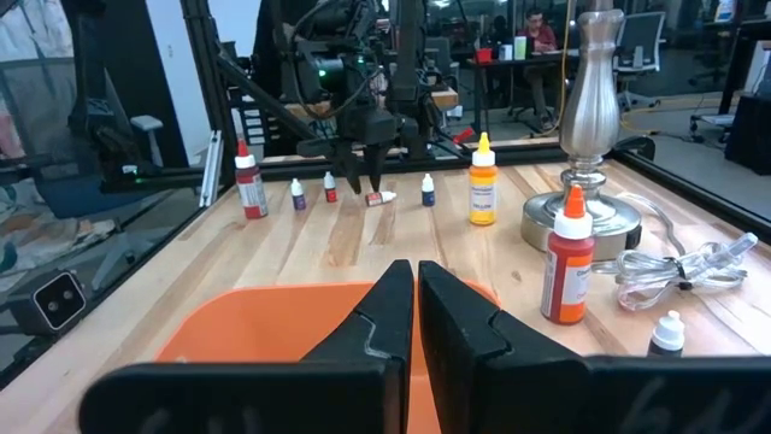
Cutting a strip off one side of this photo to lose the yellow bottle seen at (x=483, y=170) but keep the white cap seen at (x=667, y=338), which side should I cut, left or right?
left
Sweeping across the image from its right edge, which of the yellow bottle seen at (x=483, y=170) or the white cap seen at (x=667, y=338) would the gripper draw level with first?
the white cap
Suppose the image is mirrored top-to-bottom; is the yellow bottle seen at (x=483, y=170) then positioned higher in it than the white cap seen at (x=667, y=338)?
no
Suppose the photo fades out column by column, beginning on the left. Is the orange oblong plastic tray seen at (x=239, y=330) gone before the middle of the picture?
yes
